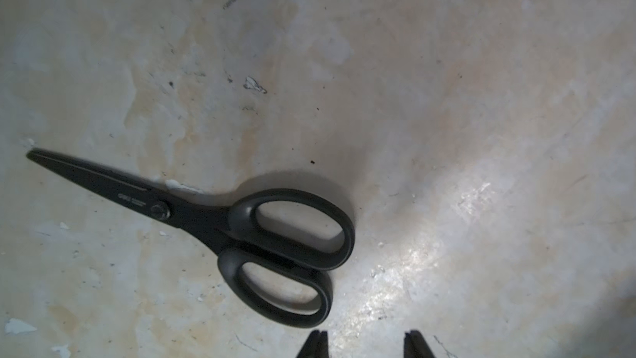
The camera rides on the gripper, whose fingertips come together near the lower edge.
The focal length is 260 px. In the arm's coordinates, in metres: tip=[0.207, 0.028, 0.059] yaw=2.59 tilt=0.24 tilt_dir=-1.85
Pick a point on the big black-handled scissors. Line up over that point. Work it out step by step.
Big black-handled scissors: pixel (227, 228)
Spot straight below the gripper: (362, 275)
Error right in the picture: about -0.071 m
Error up in the picture: about 0.027 m
Picture right, in the arm's axes = (cos(yaw), sin(yaw)) = (cos(2.59), sin(2.59)) = (-0.852, 0.524)
Picture up, in the arm's axes = (-sin(yaw), cos(yaw)) = (-0.524, -0.852)
Move = error right * picture right + error up * picture up = -0.071 * (-0.852, 0.524) + 0.027 * (-0.524, -0.852) = (0.046, -0.060) m
Target = tip + move = (0.207, 0.028) + (0.046, -0.060) = (0.253, -0.032) m
Distance to move = sqrt(0.046^2 + (-0.060)^2) = 0.076 m
Lined up to begin with (within 0.02 m)? 0.076 >= 0.02, so no
